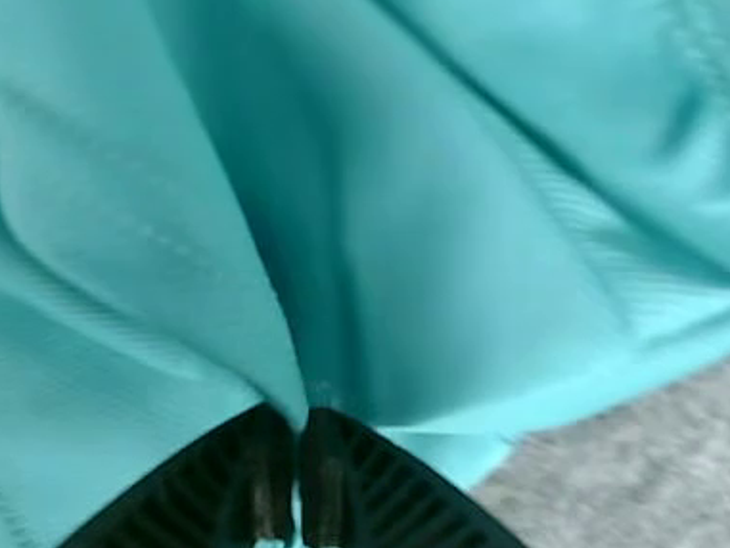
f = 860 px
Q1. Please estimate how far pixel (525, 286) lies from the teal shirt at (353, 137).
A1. 3.6 centimetres

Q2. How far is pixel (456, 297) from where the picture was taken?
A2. 13.4 centimetres

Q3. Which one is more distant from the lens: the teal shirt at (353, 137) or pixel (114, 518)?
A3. the teal shirt at (353, 137)

